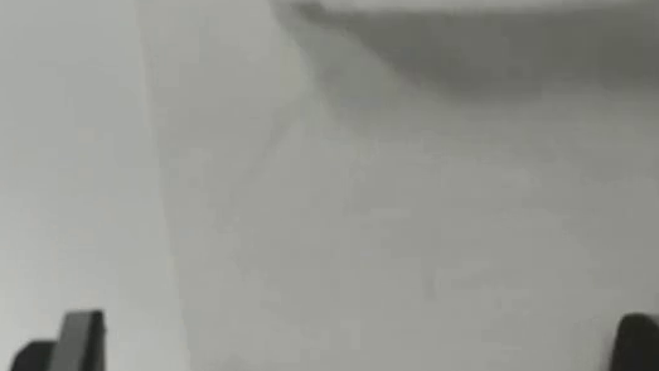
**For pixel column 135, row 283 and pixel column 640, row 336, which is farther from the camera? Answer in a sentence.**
Seen from the camera, of pixel column 135, row 283 and pixel column 640, row 336 the further one is pixel column 135, row 283.

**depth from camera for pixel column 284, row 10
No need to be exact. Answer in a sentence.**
Relative to the camera, pixel column 284, row 10 sits at a depth of 20 cm.

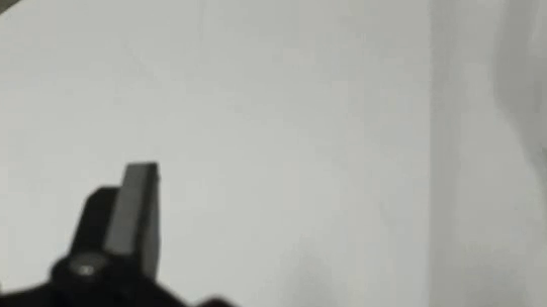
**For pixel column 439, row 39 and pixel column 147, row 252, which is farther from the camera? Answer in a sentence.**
Seen from the camera, of pixel column 439, row 39 and pixel column 147, row 252 the further one is pixel column 439, row 39.

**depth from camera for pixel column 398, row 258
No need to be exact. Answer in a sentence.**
Relative to the camera, pixel column 398, row 258 sits at a depth of 24 cm.

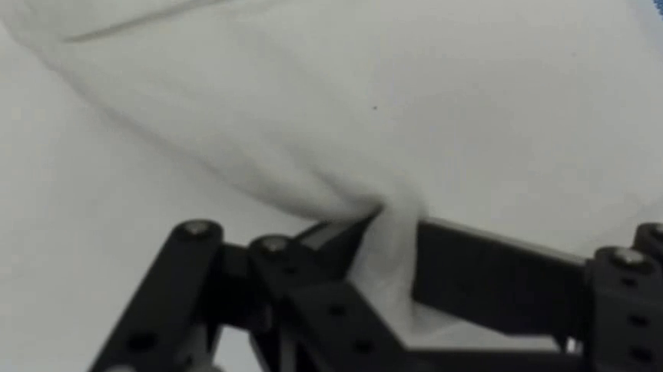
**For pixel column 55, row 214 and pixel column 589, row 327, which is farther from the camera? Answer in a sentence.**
Seen from the camera, of pixel column 55, row 214 and pixel column 589, row 327 the further one is pixel column 55, row 214.

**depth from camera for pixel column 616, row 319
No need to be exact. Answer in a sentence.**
Relative to the camera, pixel column 616, row 319 sits at a depth of 10 cm.

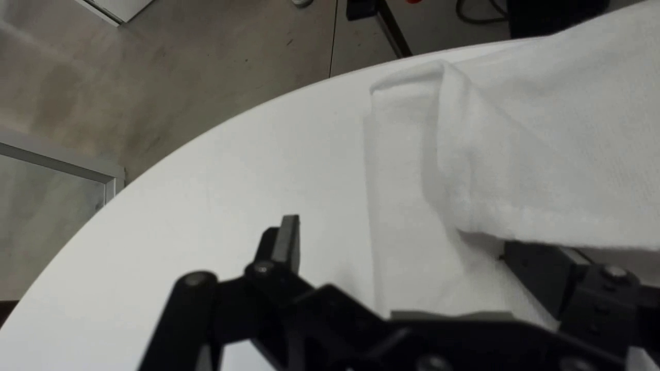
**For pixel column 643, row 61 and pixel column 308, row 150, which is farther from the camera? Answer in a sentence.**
Seen from the camera, of pixel column 643, row 61 and pixel column 308, row 150 the further one is pixel column 308, row 150.

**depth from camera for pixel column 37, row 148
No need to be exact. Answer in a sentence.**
Relative to the camera, pixel column 37, row 148 sits at a depth of 130 cm.

